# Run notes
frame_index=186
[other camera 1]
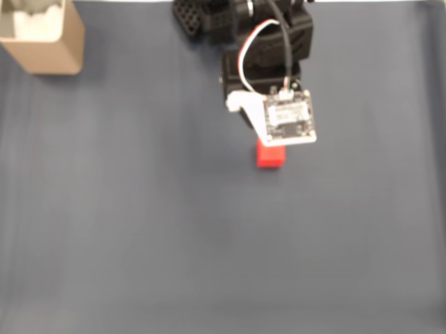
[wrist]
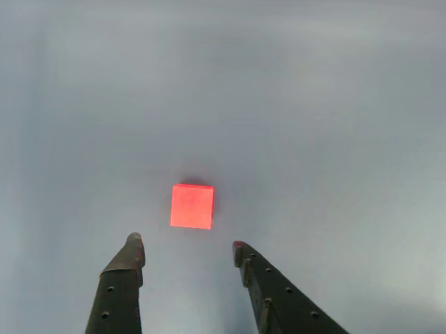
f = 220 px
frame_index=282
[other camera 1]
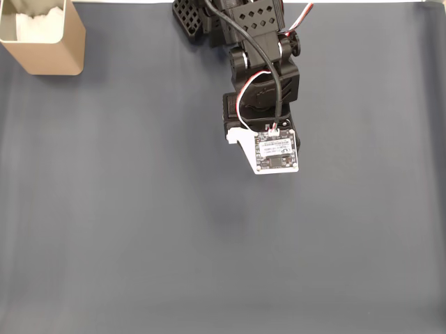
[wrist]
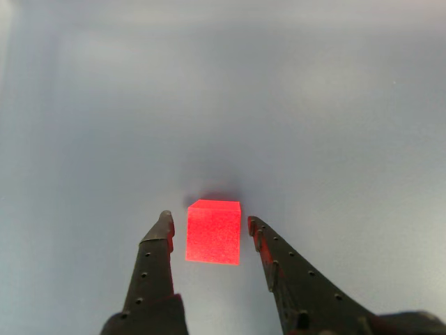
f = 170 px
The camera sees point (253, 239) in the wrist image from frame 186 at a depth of one hundred ninety millimetres.
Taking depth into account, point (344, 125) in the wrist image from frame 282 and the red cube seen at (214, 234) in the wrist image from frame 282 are one hundred forty-five millimetres apart.
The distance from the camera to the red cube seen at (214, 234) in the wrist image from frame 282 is one hundred nineteen millimetres.
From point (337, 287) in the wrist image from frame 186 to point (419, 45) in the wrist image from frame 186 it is two hundred nineteen millimetres.
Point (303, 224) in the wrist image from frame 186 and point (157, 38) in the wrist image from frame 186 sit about one hundred ninety-eight millimetres from each other.
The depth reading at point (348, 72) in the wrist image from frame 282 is one hundred forty-eight millimetres.
